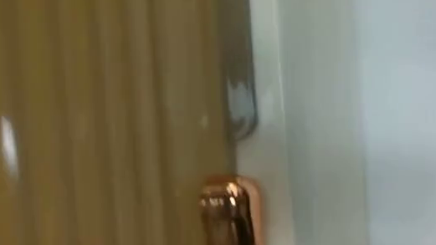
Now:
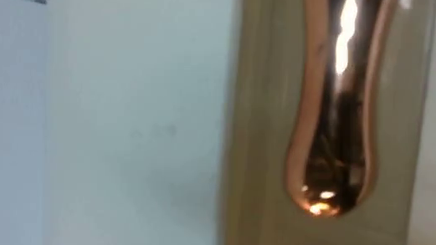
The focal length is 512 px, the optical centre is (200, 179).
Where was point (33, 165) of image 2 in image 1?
out of view
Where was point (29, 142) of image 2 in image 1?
out of view
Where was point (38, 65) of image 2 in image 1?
out of view
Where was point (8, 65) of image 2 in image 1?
out of view
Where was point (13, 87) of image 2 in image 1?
out of view
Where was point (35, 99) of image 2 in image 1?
out of view
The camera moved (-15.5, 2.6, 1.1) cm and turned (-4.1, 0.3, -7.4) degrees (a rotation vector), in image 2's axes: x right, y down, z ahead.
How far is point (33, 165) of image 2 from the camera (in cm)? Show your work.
Same point in image 1: out of view, so can't triangulate
Depth ≈ 47.3 cm
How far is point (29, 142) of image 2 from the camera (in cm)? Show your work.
Same point in image 1: out of view, so can't triangulate
Depth ≈ 46.2 cm
